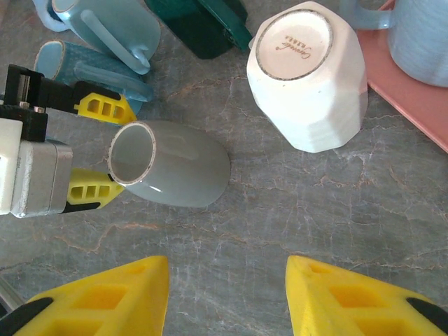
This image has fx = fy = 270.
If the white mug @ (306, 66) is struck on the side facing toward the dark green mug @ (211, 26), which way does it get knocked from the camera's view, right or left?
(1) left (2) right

(2) right

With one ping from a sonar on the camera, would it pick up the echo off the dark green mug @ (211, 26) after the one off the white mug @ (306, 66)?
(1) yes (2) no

(1) yes

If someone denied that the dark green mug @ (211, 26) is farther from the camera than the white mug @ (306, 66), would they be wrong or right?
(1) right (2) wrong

(2) wrong

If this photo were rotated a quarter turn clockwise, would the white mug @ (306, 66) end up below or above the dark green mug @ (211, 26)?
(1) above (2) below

(2) below

